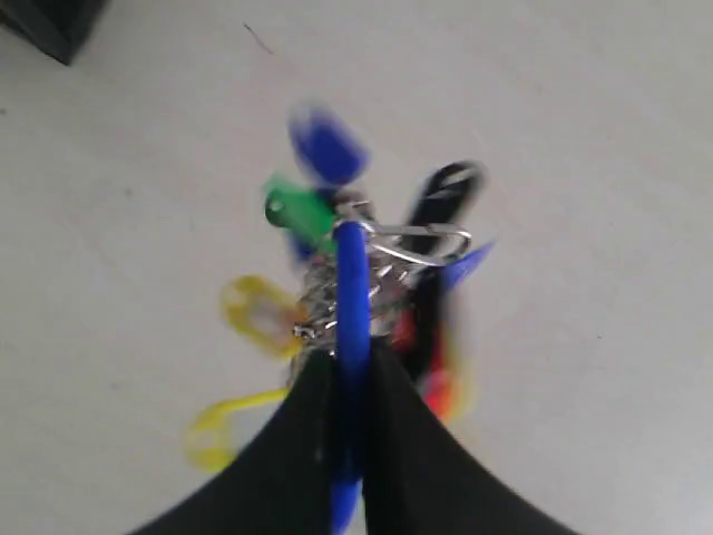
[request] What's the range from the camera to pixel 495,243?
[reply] 36.9 cm
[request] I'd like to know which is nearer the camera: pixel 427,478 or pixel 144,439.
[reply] pixel 427,478
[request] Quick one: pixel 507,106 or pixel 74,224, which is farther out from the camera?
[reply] pixel 507,106
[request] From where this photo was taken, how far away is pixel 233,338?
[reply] 33.4 cm
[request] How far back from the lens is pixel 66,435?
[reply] 31.6 cm
